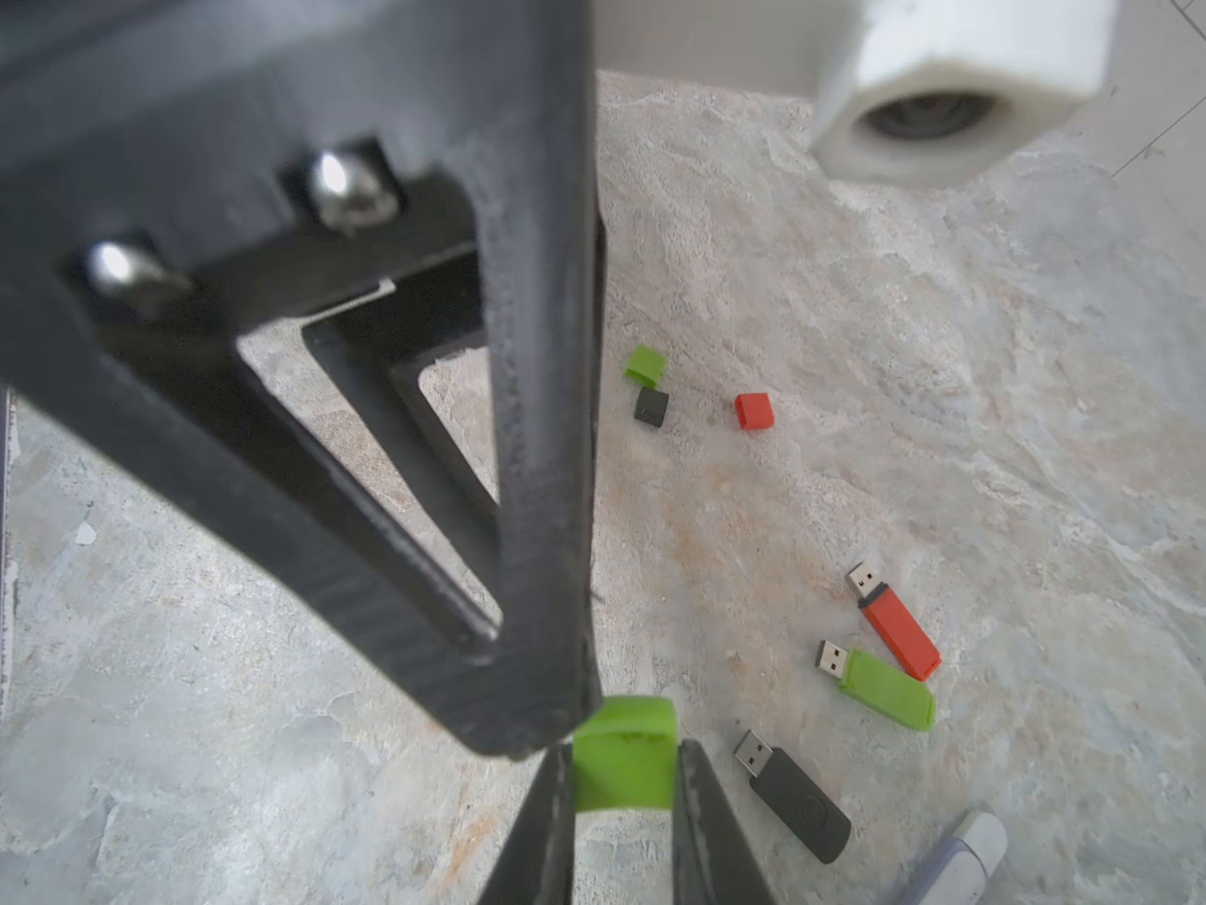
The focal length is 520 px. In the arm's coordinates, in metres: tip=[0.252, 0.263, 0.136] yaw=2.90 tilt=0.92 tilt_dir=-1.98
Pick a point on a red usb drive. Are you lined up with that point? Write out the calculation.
Red usb drive: pixel (899, 632)
Where the gripper would land, going straight down: (625, 766)
Error right in the image ≈ 0.156 m
Error up in the image ≈ 0.046 m
Image right, in the arm's axes = (cos(yaw), sin(yaw)) = (cos(2.90), sin(2.90)) = (-0.971, 0.239)
Image up, in the arm's axes = (-sin(yaw), cos(yaw)) = (-0.239, -0.971)
Move = error right × image right + error up × image up = 0.156 × (-0.971, 0.239) + 0.046 × (-0.239, -0.971) = (-0.162, -0.007) m
New position = tip + move = (0.252, 0.263) + (-0.162, -0.007) = (0.090, 0.256) m
Length of the move = √((-0.162)² + (-0.007)²) = 0.162 m
Lined up (within 0.02 m)? 0.162 ≥ 0.02, so no
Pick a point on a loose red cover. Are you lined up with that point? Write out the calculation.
Loose red cover: pixel (752, 409)
Where the gripper would land, going straight down: (625, 766)
Error right in the image ≈ 0.091 m
Error up in the image ≈ 0.148 m
Image right, in the arm's axes = (cos(yaw), sin(yaw)) = (cos(2.90), sin(2.90)) = (-0.971, 0.239)
Image up, in the arm's axes = (-sin(yaw), cos(yaw)) = (-0.239, -0.971)
Move = error right × image right + error up × image up = 0.091 × (-0.971, 0.239) + 0.148 × (-0.239, -0.971) = (-0.124, -0.122) m
New position = tip + move = (0.252, 0.263) + (-0.124, -0.122) = (0.128, 0.141) m
Length of the move = √((-0.124)² + (-0.122)²) = 0.174 m
Lined up (within 0.02 m)? 0.174 ≥ 0.02, so no
